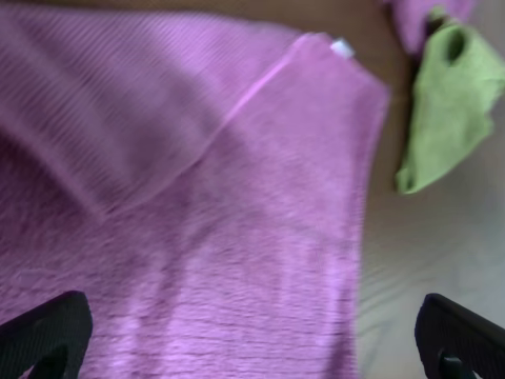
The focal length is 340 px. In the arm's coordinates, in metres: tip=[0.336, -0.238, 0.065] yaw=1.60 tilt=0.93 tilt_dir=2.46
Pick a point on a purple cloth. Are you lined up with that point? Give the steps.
Purple cloth: at (144, 142)
Where the gripper would land if lowered vertically: (136, 290)
Gap right in the image ≈ -0.001 m
Gap up in the image ≈ 0.068 m
Image right, in the arm's axes = (cos(yaw), sin(yaw)) = (cos(1.60), sin(1.60)) = (-0.029, 1.000)
Image up, in the arm's axes = (-sin(yaw), cos(yaw)) = (-1.000, -0.029)
Move = gap right × image right + gap up × image up = -0.001 × (-0.029, 1.000) + 0.068 × (-1.000, -0.029) = (-0.068, -0.003) m
Goal = tip + move = (0.336, -0.238) + (-0.068, -0.003) = (0.268, -0.241) m
Length of the move = √((-0.068)² + (-0.003)²) = 0.068 m
Lined up (within 0.02 m)? 0.068 ≥ 0.02, so no
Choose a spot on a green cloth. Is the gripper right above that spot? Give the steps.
Green cloth: at (462, 82)
Where the gripper would land if lowered vertically: (136, 290)
Gap right in the image ≈ 0.343 m
Gap up in the image ≈ 0.211 m
Image right, in the arm's axes = (cos(yaw), sin(yaw)) = (cos(1.60), sin(1.60)) = (-0.029, 1.000)
Image up, in the arm's axes = (-sin(yaw), cos(yaw)) = (-1.000, -0.029)
Move = gap right × image right + gap up × image up = 0.343 × (-0.029, 1.000) + 0.211 × (-1.000, -0.029) = (-0.221, 0.337) m
Goal = tip + move = (0.336, -0.238) + (-0.221, 0.337) = (0.115, 0.099) m
Length of the move = √((-0.221)² + 0.337²) = 0.403 m
Lined up (within 0.02 m)? 0.403 ≥ 0.02, so no
